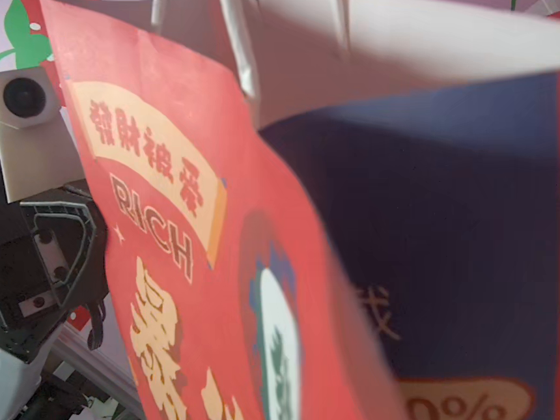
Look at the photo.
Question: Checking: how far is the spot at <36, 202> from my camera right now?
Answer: approximately 26.9cm

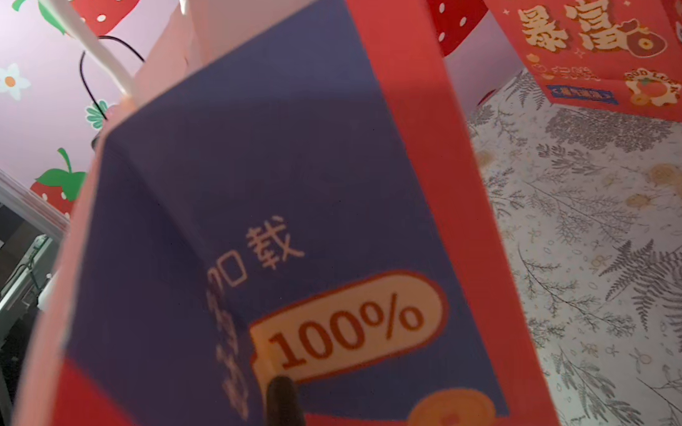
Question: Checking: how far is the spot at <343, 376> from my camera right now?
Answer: approximately 9.8cm

